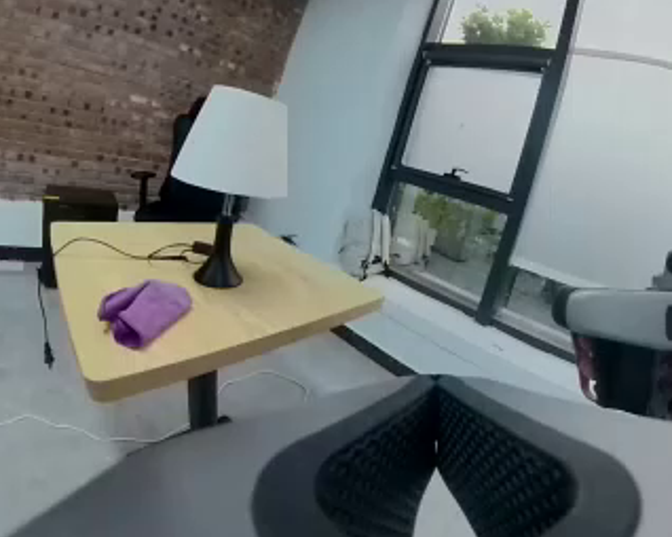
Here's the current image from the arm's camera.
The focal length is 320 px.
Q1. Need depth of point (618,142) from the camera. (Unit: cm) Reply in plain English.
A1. Point (618,142) appears at a camera distance of 104.2 centimetres.

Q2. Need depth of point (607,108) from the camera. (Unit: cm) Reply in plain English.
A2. Point (607,108) appears at a camera distance of 104.8 centimetres.

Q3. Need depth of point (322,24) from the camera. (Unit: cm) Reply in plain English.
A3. Point (322,24) appears at a camera distance of 206.3 centimetres.

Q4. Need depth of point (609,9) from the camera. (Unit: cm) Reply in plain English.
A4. Point (609,9) appears at a camera distance of 91.4 centimetres.

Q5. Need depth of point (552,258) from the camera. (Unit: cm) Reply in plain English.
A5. Point (552,258) appears at a camera distance of 135.6 centimetres.

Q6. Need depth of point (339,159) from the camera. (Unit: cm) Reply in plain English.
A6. Point (339,159) appears at a camera distance of 194.7 centimetres.

